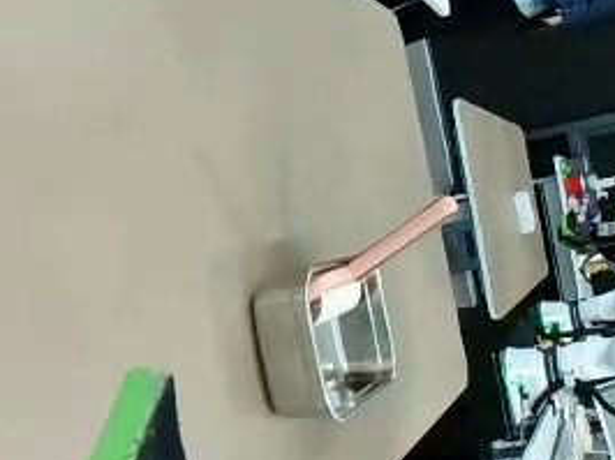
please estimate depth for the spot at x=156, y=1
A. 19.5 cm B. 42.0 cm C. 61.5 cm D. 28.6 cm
C
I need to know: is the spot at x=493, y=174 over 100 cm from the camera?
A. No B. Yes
B
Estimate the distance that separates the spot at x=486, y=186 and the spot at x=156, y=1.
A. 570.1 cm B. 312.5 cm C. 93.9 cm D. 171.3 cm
D
